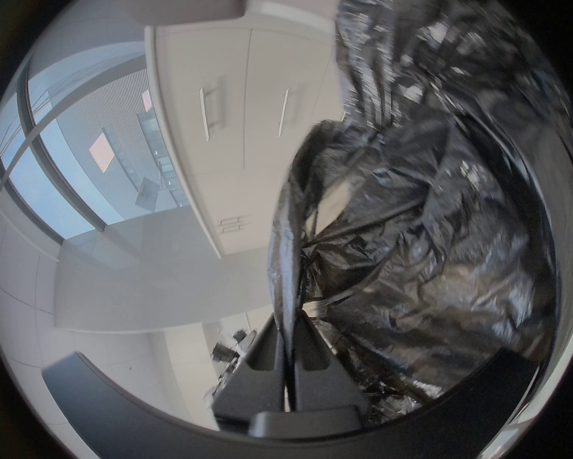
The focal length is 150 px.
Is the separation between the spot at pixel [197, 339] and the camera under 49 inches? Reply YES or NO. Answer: NO
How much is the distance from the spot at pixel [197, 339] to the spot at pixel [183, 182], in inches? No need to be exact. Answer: 105
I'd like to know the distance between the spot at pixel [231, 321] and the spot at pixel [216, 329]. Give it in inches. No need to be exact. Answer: 13
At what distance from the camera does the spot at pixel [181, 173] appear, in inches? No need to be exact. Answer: 18
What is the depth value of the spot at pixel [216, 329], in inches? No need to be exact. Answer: 87
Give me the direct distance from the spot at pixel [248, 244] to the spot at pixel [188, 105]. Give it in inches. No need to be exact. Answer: 38
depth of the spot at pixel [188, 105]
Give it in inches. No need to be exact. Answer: 12
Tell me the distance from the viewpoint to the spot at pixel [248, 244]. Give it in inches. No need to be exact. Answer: 46
